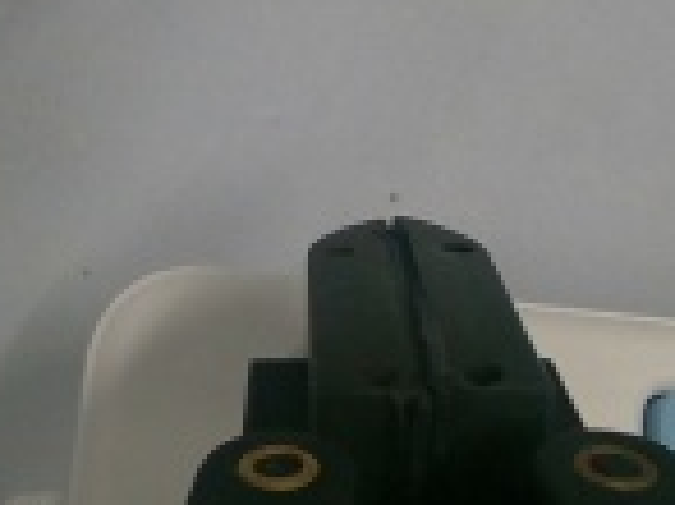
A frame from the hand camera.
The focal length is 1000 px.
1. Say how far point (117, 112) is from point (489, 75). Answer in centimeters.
6.2 cm
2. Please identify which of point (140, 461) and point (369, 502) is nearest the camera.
point (369, 502)
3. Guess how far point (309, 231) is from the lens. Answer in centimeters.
15.1 cm
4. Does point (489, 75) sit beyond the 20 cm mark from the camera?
no
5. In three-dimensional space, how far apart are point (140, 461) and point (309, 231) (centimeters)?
5.4 cm
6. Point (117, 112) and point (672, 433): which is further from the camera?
point (117, 112)
